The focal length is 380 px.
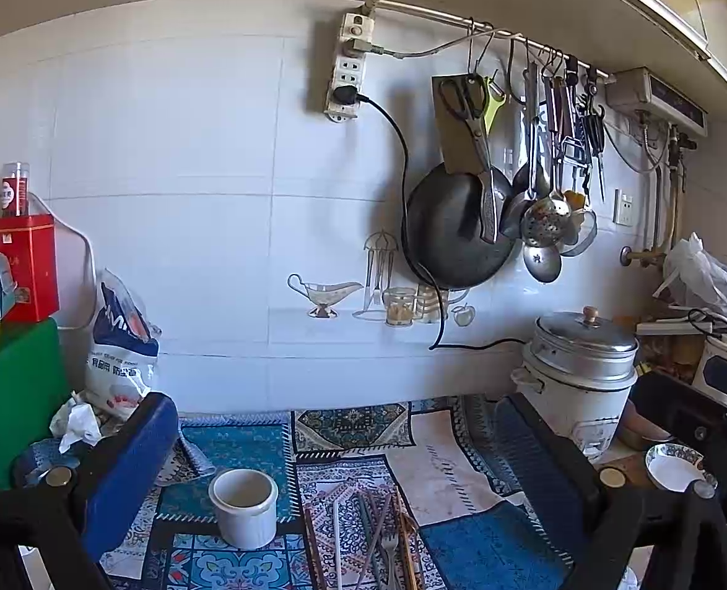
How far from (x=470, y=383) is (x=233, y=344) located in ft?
1.657

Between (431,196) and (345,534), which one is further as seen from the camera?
(431,196)

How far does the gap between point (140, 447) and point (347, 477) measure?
604mm

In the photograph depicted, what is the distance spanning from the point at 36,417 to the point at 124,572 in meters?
0.299

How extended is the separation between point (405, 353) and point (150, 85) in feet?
2.305

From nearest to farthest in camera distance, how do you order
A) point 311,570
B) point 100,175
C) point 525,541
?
point 311,570
point 525,541
point 100,175

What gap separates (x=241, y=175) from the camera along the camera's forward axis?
1.962ft

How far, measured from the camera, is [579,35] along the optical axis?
0.512 metres

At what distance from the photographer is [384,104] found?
618 mm

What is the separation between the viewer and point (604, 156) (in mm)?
749

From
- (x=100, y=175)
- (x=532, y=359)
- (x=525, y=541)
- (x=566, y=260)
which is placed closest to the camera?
(x=525, y=541)

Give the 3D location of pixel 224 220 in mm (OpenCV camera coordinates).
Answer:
(-236, -127, 610)

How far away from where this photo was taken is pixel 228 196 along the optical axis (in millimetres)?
602

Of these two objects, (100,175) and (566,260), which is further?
(566,260)

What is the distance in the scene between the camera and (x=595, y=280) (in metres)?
0.825

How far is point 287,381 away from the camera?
0.708 metres

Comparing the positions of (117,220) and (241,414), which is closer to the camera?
(117,220)

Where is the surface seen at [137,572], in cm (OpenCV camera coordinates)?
(-28.9, 37.3, 33.5)

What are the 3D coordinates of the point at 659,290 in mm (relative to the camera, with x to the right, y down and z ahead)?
(723, -6, 718)

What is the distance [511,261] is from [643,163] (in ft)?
1.737

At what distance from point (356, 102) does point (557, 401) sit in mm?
631

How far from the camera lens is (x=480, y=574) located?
1.355 ft

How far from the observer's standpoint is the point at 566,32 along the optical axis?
1.698ft
